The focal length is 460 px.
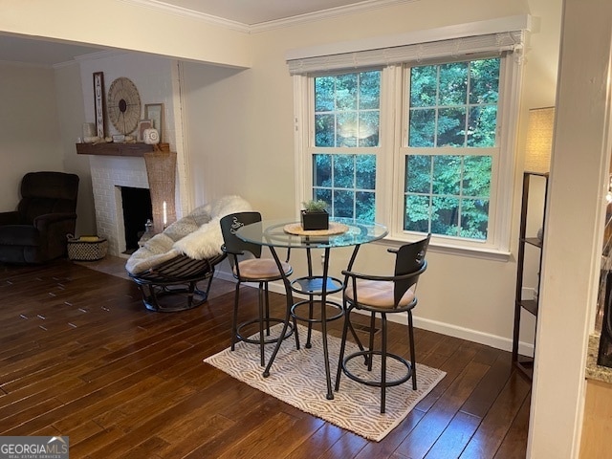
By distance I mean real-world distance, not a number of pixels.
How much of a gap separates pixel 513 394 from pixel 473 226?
3.73 ft

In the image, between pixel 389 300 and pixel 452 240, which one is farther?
pixel 452 240

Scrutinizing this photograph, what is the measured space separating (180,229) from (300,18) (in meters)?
2.15

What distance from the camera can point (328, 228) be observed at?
9.25 feet

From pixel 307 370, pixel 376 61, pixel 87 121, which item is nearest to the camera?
pixel 307 370

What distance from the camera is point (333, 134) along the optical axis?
3.78 m

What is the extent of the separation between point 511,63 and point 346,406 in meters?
2.26

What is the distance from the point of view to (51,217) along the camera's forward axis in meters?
5.30

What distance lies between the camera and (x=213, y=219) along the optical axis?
156 inches

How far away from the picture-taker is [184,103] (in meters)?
4.70

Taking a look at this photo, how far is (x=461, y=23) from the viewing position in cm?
292

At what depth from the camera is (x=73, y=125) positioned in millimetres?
6125

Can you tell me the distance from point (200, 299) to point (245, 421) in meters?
1.90

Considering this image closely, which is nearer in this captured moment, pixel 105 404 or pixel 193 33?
pixel 105 404

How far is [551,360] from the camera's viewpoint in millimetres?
1275

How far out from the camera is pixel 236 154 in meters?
4.37

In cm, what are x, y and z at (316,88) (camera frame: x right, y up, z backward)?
(8, 118, -382)

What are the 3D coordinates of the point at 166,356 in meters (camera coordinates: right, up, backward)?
(-0.92, -0.84, -3.04)

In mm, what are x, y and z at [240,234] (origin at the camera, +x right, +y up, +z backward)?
(-393, -32, -2746)

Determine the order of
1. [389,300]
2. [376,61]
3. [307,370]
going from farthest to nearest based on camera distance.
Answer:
[376,61] → [307,370] → [389,300]

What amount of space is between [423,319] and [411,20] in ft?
7.01

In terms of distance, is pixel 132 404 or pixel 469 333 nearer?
pixel 132 404

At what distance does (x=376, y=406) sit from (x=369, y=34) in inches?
99.8
